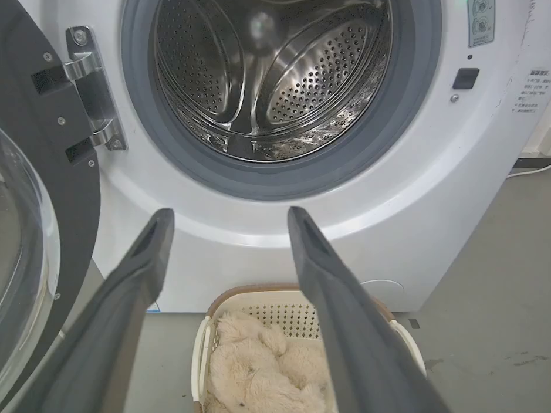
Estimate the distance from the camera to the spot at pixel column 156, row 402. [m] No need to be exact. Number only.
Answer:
0.48
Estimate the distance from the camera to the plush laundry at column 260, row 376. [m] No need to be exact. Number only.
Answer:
0.39
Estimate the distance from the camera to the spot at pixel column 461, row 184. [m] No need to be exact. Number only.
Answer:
0.40
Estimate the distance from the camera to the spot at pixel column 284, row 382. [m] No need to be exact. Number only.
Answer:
0.39
